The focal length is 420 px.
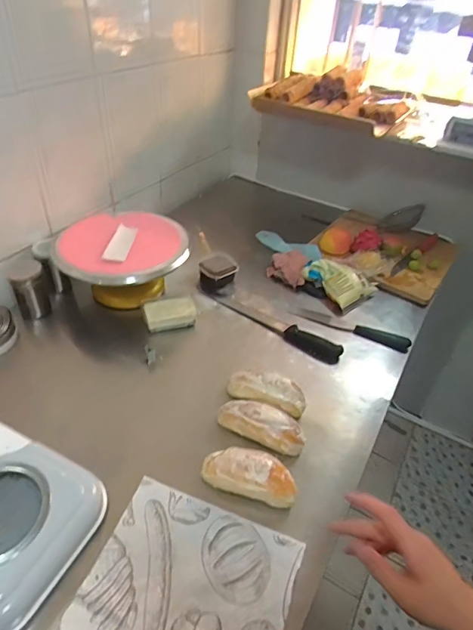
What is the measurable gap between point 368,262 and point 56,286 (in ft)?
2.59

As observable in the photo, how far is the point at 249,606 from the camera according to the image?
1.750 ft

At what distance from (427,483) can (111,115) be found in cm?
153.5

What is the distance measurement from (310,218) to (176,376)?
83.3 centimetres

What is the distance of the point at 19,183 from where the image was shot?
860 mm

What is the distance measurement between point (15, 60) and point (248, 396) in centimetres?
73.6

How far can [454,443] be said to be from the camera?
1640 mm

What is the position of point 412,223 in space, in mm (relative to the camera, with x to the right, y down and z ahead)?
(526, -271, 1254)

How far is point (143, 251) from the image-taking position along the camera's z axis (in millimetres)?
927

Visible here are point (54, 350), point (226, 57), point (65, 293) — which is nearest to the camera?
point (54, 350)

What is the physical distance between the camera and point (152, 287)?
38.96 inches

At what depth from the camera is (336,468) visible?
2.187ft

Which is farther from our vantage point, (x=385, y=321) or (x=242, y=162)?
(x=242, y=162)

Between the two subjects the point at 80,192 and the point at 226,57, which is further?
the point at 226,57

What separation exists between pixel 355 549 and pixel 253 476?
0.21 m

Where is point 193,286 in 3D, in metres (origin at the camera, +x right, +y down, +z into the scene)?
(-0.111, -0.074, 1.098)

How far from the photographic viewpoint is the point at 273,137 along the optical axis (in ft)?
5.14

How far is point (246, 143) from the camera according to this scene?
145.9cm

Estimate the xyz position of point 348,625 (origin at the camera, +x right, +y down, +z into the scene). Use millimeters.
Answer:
(311, 861, 1165)

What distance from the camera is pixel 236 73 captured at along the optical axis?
1.37 m

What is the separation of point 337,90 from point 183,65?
430 mm

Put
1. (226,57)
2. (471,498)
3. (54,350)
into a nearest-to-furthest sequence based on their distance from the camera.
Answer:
(54,350), (226,57), (471,498)

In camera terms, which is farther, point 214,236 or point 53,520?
point 214,236
